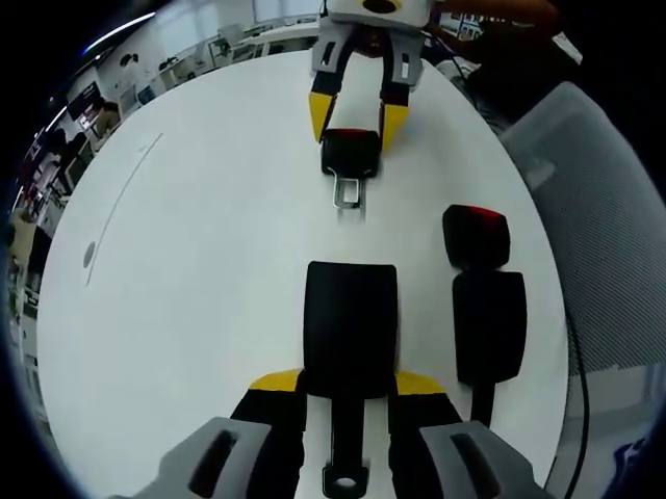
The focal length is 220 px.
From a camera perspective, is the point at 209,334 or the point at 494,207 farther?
the point at 494,207

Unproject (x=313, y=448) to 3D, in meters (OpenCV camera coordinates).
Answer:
(-0.018, 0.117, 0.106)

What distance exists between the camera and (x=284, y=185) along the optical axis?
0.177m

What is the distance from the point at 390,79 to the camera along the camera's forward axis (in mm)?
140

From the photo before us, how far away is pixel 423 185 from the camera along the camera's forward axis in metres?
0.181

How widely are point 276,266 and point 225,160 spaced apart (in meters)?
0.142

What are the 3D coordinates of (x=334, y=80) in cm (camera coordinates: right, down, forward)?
(-0.6, -16.5, 14.5)

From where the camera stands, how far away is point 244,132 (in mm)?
210

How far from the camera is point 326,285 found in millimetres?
110

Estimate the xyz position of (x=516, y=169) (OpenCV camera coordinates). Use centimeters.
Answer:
(23.5, -13.0, 20.6)

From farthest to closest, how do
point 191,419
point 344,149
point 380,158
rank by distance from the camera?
point 380,158 → point 344,149 → point 191,419

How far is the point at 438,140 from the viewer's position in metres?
0.210

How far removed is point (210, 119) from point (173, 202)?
16.5 centimetres

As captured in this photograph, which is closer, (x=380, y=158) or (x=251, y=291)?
(x=251, y=291)

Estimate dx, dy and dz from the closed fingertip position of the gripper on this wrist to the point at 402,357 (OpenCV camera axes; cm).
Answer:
(3.5, 0.0, 1.4)

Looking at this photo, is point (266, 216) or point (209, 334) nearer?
point (209, 334)

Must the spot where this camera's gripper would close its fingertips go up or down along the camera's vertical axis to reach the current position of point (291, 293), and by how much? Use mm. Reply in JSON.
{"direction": "up", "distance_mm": 40}

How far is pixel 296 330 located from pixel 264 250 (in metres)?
0.062

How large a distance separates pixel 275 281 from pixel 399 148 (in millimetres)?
177

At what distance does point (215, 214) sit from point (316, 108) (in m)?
0.130

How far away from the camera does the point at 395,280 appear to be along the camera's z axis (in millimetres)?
114

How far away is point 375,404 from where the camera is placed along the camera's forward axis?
11.8 cm

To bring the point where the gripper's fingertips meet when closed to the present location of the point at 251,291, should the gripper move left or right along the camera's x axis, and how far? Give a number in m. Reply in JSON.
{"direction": "left", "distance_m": 0.066}

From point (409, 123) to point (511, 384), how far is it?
0.293 meters

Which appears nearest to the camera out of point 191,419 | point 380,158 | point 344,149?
point 191,419

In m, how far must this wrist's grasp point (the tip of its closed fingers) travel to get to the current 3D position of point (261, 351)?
0.057

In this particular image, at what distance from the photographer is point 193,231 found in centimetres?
16.0
